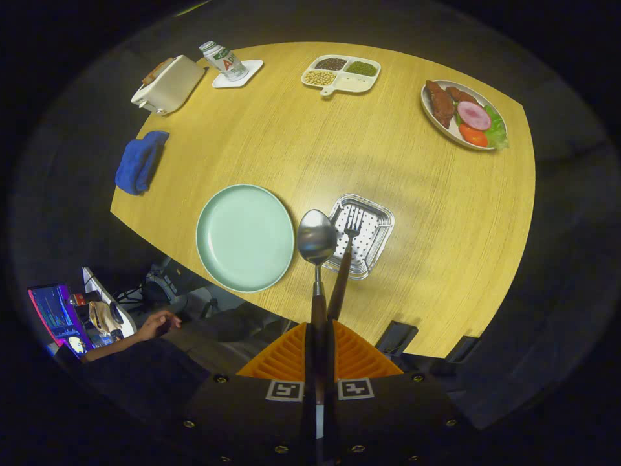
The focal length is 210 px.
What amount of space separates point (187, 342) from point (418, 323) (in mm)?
473

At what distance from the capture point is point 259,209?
0.366 meters

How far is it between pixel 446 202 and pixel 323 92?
1.090 ft

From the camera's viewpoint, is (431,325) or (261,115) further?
(261,115)

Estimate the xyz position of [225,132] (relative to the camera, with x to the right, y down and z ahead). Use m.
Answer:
(-0.194, -0.261, 0.401)

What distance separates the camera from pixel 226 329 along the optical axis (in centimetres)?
49.8

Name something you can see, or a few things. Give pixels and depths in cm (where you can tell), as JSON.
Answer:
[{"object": "spoon", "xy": [316, 236]}, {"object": "metal cutlery holder", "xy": [382, 224], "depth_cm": 32.6}, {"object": "round wooden table", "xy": [439, 271], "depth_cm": 30.1}, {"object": "blue cloth", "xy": [141, 160]}, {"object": "toaster", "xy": [167, 83]}, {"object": "bottle", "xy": [223, 59]}]

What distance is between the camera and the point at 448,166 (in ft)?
0.973

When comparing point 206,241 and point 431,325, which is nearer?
point 431,325

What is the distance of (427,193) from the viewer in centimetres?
30.7

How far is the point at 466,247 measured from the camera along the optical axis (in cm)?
28.9

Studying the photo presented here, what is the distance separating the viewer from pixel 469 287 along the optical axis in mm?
285

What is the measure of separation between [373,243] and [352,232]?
39 millimetres

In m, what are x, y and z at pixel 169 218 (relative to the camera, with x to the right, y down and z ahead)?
(-0.341, -0.044, 0.432)

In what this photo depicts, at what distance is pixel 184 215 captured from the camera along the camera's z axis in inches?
16.54

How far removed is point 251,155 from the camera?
38.5cm

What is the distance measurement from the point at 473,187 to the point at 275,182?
1.182 ft
